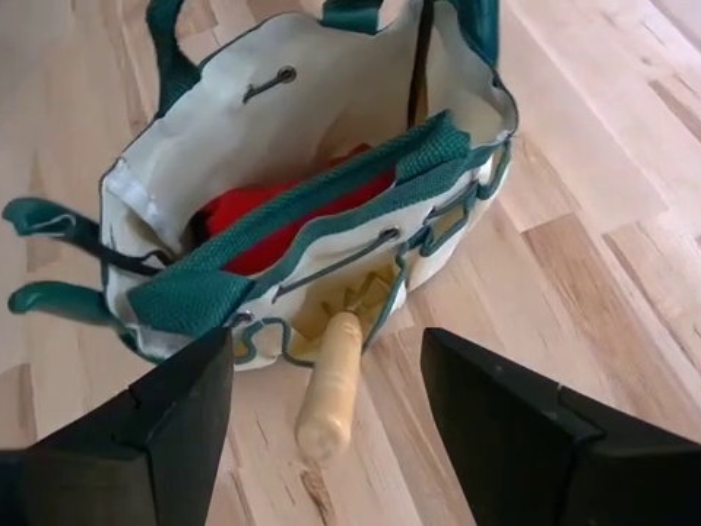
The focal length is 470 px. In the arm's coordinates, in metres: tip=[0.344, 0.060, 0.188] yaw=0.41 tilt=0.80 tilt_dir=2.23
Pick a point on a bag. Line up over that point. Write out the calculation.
Bag: at (313, 88)
Going straight down, the gripper lands at: (387, 418)
Error right in the picture: about -0.011 m
Error up in the picture: about 0.108 m
Picture right, in the arm's axes = (cos(yaw), sin(yaw)) = (cos(0.41), sin(0.41)) = (0.917, 0.399)
Picture up, in the arm's axes = (-sin(yaw), cos(yaw)) = (-0.399, 0.917)
Move = error right * picture right + error up * picture up = -0.011 * (0.917, 0.399) + 0.108 * (-0.399, 0.917) = (-0.053, 0.095) m
New position = tip + move = (0.344, 0.060) + (-0.053, 0.095) = (0.291, 0.155) m
Length of the move = sqrt((-0.053)^2 + 0.095^2) = 0.109 m
Lined up already (within 0.02 m)? 0.109 >= 0.02, so no
